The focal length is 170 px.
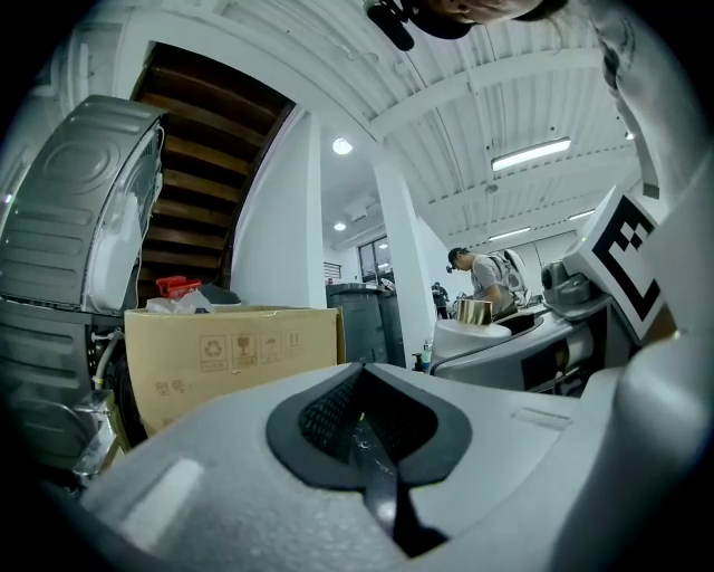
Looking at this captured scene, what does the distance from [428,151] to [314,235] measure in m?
1.923

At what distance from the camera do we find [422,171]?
196.9 centimetres

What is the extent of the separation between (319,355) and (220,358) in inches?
9.79

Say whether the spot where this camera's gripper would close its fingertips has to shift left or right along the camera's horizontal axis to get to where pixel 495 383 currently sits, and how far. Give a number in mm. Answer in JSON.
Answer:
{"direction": "right", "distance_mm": 75}

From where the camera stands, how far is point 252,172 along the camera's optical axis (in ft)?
3.846

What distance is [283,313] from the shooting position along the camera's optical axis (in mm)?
360

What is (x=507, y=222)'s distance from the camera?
10.486 ft

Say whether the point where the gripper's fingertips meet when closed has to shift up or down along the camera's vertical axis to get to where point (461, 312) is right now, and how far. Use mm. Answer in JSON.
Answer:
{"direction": "up", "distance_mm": 28}

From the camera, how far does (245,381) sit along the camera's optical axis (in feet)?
0.886

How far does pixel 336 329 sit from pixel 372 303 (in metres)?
0.695

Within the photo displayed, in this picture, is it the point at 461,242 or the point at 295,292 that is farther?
the point at 461,242

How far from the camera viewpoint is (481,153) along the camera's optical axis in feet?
5.142

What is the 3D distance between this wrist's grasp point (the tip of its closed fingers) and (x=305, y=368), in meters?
0.354

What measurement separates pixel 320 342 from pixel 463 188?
307.9 cm

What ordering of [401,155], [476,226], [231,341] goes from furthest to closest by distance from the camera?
[476,226] > [401,155] > [231,341]

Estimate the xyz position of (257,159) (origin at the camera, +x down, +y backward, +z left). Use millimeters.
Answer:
(-1048, -1109, 867)

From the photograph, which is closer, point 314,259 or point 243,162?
point 314,259

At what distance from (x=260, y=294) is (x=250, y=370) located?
0.912 m

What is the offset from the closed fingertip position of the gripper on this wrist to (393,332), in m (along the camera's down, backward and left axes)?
(0.414, -1.411, -0.310)

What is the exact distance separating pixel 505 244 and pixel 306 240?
17.248 feet

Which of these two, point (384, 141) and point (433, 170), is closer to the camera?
point (384, 141)

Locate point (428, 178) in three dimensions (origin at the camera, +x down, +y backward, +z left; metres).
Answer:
(-1.506, -2.100, -1.004)

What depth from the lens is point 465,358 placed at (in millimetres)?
91

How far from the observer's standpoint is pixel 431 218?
296.2cm

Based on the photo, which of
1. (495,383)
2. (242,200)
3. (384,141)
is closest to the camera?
(495,383)

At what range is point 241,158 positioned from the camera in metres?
1.086

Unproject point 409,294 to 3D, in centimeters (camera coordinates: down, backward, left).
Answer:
(9.3, -127.8, -39.5)
